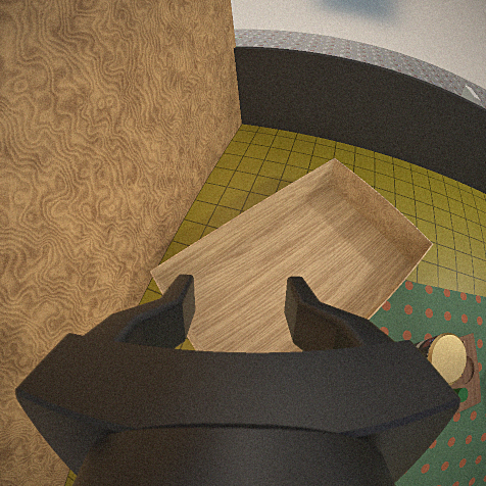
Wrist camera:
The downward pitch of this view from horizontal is 59°.
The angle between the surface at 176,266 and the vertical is 0°.
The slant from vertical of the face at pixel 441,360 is 90°.
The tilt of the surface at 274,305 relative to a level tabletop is 0°.
